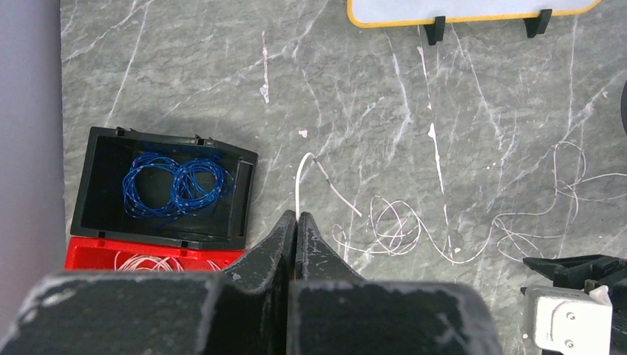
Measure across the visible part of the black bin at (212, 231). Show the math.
Physical span ~ 11.8 cm
Edges: (158, 244), (170, 136)
Span in the image = sqrt((170 - 158)**2 + (244 - 136)**2) = 109 px
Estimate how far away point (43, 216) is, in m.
0.41
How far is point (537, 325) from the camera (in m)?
0.23
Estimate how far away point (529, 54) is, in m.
0.46
